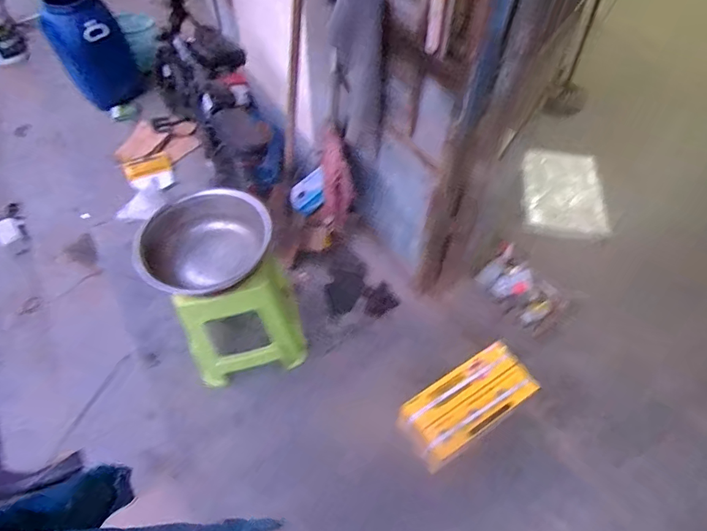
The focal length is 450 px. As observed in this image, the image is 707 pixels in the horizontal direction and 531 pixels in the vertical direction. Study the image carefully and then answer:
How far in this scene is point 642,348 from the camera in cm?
171.8

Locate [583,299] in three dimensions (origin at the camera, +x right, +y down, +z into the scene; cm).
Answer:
(98.0, 14.5, 189.6)

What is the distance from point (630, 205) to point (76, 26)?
249.8 centimetres

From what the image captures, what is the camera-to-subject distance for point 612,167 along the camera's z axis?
250.3 cm

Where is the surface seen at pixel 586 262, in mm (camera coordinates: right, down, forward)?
(1018, -12, 1944)

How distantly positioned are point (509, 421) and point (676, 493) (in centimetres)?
53.5

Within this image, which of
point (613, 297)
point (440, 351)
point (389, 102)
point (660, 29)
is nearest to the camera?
point (389, 102)

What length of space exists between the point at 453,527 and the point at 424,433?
272mm

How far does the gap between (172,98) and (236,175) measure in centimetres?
73.8

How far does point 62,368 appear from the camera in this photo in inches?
66.35

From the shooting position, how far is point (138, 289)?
1.72m

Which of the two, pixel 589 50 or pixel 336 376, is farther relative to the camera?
pixel 589 50

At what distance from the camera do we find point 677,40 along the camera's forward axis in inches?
84.52

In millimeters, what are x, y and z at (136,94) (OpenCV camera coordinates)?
(-1101, -869, 2302)

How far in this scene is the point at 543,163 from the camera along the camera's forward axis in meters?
2.19

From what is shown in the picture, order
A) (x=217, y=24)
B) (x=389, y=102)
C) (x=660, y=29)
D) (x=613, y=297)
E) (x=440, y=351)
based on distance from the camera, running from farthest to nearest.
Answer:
(x=217, y=24) > (x=660, y=29) > (x=613, y=297) > (x=440, y=351) > (x=389, y=102)

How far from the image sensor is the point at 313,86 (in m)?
1.60

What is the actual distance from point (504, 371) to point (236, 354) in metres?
0.85

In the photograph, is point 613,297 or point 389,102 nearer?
point 389,102

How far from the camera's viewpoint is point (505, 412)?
1313mm

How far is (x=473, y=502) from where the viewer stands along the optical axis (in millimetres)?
1273

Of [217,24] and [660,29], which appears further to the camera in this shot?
[217,24]

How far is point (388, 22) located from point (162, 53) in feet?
4.25
